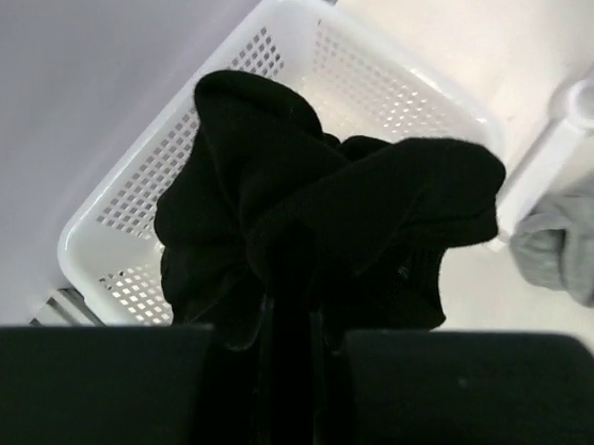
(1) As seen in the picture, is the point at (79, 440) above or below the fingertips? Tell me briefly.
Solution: The point at (79, 440) appears below the fingertips in the picture.
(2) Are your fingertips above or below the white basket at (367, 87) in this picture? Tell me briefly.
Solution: In the picture, the fingertips are below the white basket at (367, 87).
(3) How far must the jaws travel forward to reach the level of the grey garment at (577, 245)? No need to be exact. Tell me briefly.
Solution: 145mm.
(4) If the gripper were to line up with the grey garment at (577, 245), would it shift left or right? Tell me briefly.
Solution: Confirmed: right.
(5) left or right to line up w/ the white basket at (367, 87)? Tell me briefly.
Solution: From what I can see, right.
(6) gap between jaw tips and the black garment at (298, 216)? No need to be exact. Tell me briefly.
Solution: Around 39mm to the black garment at (298, 216).
